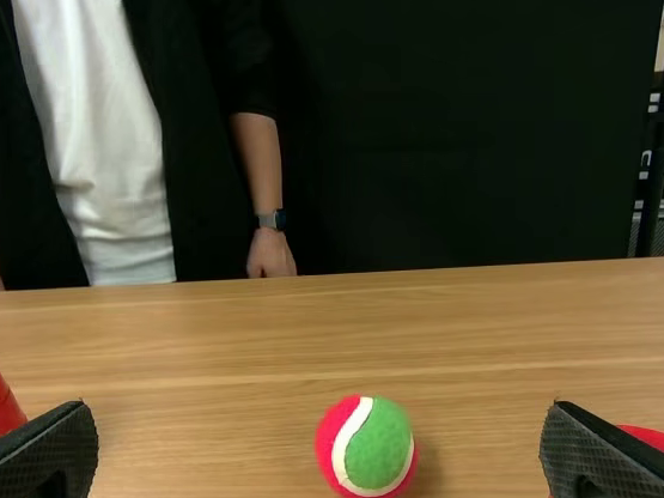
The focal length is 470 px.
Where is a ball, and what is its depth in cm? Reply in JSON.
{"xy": [365, 442], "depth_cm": 27.5}
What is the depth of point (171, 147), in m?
0.645
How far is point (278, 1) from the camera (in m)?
0.710
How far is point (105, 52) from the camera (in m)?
0.618
